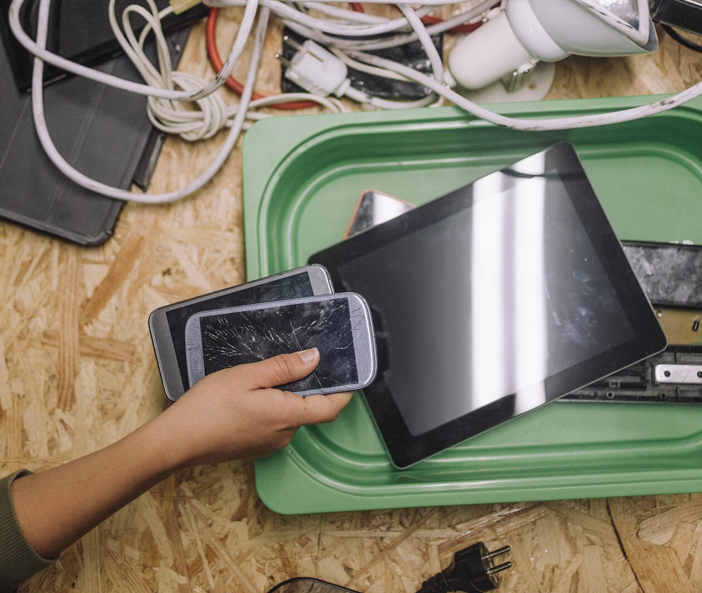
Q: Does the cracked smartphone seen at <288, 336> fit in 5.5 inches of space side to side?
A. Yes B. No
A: A. Yes
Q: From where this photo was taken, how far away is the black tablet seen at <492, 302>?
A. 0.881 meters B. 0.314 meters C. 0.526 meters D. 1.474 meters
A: C. 0.526 meters
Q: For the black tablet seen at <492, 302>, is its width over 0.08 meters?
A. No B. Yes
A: B. Yes
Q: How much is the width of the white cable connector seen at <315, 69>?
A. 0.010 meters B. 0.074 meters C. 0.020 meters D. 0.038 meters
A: D. 0.038 meters
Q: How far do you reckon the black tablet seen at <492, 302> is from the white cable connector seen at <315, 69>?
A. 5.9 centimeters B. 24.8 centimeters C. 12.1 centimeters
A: B. 24.8 centimeters
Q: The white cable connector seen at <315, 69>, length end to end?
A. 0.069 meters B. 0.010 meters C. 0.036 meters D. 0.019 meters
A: A. 0.069 meters
